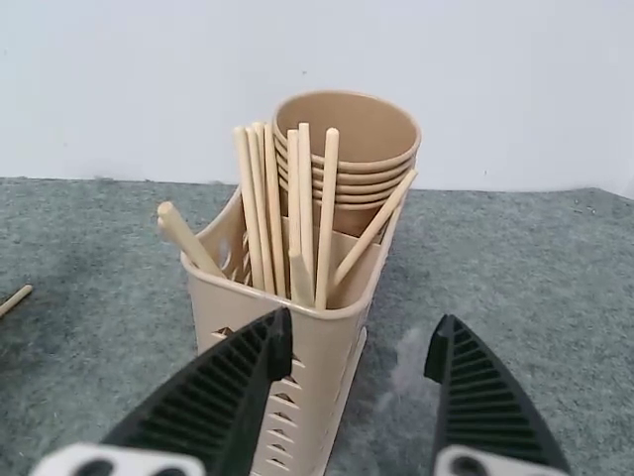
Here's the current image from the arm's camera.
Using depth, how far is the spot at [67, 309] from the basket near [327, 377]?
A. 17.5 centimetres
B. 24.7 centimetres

B

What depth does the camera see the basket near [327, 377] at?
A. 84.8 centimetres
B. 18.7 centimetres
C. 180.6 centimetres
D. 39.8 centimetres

B

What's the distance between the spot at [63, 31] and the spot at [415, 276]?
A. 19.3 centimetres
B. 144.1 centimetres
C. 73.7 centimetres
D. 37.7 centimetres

D

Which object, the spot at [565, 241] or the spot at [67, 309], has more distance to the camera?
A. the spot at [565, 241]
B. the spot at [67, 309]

A

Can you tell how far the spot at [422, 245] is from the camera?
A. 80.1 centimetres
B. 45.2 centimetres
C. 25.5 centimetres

B

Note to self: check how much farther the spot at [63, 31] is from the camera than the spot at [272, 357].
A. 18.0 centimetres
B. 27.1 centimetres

B

